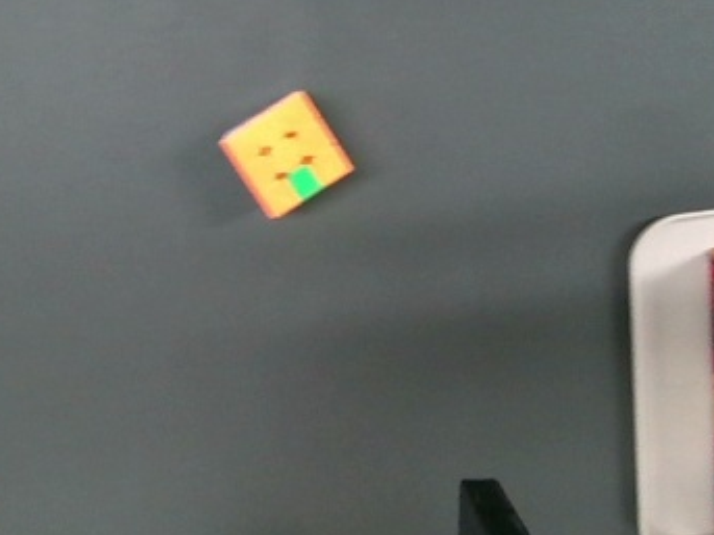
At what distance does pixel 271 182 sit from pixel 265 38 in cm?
9.8

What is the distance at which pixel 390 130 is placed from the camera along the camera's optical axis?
1.717 ft

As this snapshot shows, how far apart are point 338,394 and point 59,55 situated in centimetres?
29.2

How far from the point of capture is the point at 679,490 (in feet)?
2.021

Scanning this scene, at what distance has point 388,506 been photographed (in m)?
0.591

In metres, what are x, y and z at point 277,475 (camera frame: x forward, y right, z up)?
(0.574, -0.057, -0.146)

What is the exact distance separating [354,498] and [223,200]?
0.766ft

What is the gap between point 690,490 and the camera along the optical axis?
617 millimetres

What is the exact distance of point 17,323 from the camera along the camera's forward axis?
52.5 cm

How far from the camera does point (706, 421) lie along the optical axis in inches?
23.81

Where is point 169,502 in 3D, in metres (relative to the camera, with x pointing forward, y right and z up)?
(0.570, -0.133, -0.166)

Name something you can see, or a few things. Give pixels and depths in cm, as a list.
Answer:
- pale tray (675, 402): 59.8 cm
- coloured cube (290, 155): 46.7 cm

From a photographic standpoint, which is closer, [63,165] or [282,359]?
[63,165]

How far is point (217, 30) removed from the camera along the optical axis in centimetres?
49.3

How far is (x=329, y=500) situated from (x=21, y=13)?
38.9 centimetres

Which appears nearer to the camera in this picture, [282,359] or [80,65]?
[80,65]

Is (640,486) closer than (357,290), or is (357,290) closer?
(357,290)

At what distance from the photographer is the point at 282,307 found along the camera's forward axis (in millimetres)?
544
